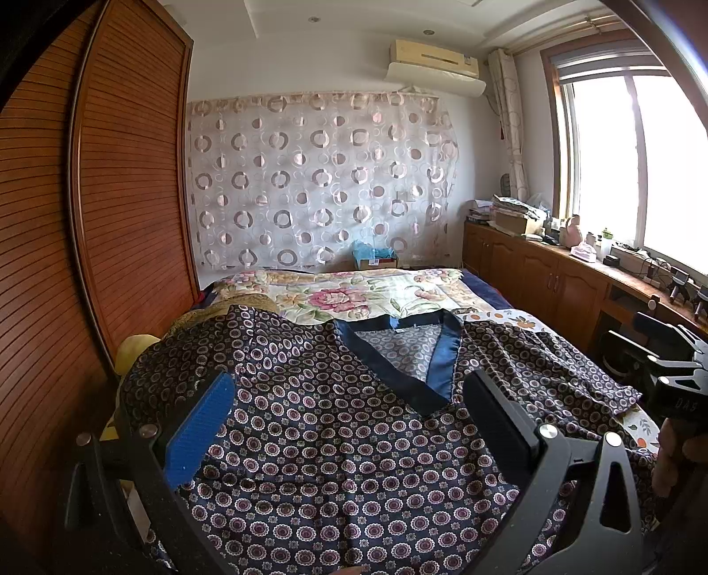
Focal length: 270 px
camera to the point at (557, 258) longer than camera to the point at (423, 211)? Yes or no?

No

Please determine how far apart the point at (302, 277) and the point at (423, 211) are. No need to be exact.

1.3 m

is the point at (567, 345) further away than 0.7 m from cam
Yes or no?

No

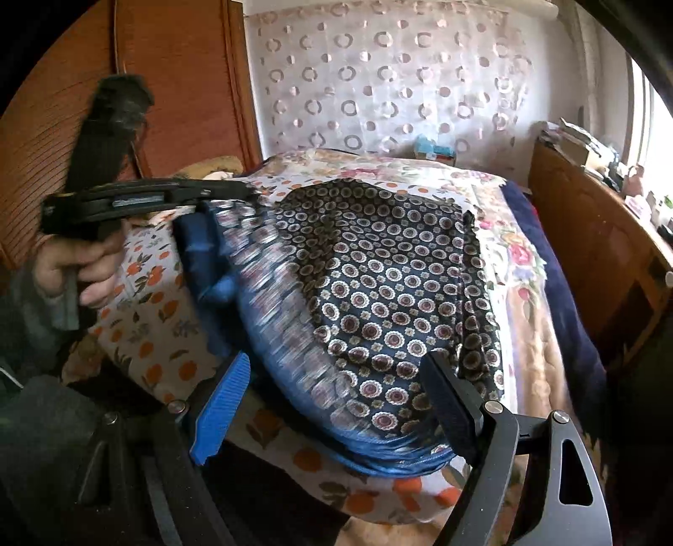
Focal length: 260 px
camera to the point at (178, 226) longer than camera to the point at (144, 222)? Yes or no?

No

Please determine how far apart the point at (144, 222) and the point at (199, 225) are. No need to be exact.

0.5 m

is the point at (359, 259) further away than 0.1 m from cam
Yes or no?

Yes

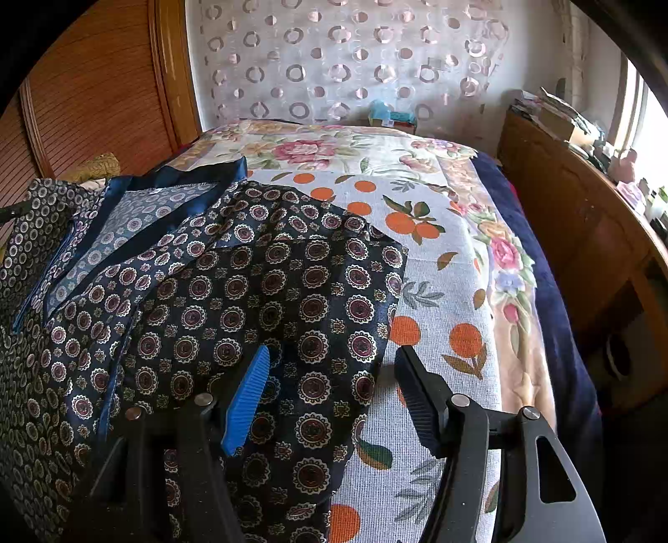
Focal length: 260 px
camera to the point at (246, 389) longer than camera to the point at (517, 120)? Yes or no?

No

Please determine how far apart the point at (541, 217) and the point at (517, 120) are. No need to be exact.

0.7 m

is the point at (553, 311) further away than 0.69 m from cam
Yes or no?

No

